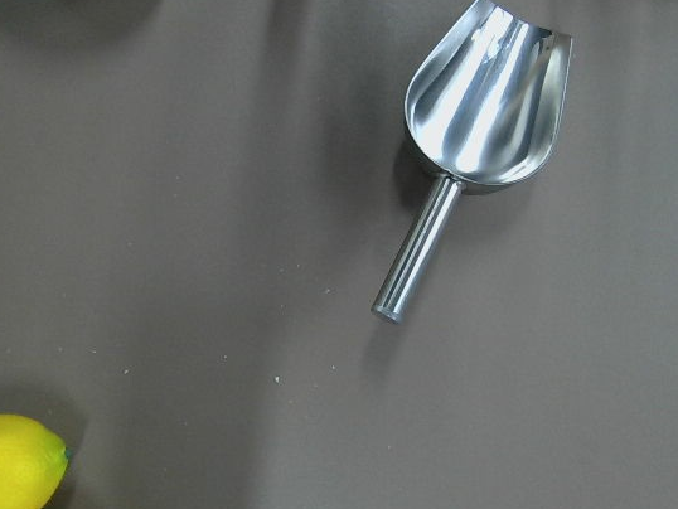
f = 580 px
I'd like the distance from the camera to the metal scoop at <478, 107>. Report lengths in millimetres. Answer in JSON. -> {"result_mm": 380}
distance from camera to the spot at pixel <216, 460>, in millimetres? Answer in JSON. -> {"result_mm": 370}
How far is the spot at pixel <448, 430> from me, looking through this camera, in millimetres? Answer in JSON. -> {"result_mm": 376}
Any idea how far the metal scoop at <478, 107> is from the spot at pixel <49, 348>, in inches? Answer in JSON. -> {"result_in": 12.5}
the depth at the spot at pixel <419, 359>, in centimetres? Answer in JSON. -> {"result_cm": 38.1}
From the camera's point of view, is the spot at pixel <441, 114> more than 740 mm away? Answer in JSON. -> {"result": false}
